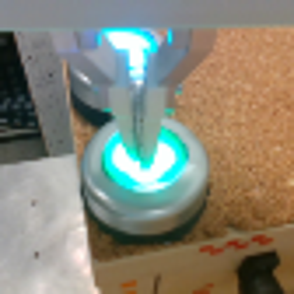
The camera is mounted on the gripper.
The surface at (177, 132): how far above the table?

Approximately 0.037 m

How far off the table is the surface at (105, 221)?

Approximately 0.016 m

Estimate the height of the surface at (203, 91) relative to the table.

Approximately 0.000 m

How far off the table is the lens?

Approximately 0.193 m

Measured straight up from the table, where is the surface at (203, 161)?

Approximately 0.035 m

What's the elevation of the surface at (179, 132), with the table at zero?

Approximately 0.036 m

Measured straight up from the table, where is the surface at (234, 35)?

Approximately 0.000 m

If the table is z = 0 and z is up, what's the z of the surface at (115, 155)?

Approximately 0.039 m

